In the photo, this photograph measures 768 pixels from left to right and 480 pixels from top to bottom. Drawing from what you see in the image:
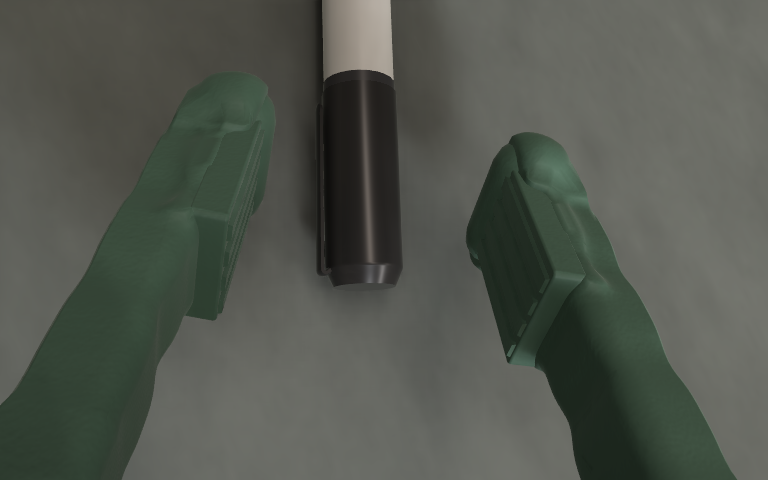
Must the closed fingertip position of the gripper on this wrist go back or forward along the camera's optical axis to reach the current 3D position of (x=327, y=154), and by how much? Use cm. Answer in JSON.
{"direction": "forward", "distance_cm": 2.0}

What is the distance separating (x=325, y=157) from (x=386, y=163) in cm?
1.5

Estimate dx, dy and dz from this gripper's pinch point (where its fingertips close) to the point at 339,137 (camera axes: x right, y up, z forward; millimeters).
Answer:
(-9, 10, 18)

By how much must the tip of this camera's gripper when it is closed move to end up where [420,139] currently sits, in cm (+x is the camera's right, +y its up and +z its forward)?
(1.1, 1.2, 3.9)

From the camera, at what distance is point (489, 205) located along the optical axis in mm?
132

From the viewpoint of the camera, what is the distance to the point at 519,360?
0.115m

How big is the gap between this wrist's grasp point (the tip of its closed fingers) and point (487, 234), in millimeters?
25

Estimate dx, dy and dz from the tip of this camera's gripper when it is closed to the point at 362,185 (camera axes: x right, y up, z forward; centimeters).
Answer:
(-0.3, -0.1, 1.5)

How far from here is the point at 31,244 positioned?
0.151m

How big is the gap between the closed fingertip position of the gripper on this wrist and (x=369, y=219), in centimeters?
1.6

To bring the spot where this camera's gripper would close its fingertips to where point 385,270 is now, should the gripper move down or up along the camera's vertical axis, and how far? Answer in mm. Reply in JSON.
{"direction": "down", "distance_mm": 20}

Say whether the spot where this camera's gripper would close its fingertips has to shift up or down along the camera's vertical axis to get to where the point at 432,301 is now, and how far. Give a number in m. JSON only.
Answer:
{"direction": "down", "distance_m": 0.029}

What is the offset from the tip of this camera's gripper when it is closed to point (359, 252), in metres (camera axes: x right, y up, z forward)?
(-0.004, -0.016, 0.012)

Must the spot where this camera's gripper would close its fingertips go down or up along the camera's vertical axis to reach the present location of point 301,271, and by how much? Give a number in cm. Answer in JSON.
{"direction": "down", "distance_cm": 2.1}

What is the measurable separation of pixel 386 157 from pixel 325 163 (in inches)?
0.57

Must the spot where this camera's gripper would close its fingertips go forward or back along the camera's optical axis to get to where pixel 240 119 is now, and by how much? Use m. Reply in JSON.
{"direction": "back", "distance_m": 0.021}

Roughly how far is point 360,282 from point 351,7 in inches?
2.56

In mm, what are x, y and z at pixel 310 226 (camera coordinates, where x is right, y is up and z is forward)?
(-18, 3, 164)

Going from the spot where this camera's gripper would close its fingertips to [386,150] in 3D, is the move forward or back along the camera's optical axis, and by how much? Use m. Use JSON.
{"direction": "forward", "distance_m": 0.019}

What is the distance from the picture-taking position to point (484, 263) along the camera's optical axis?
132 millimetres
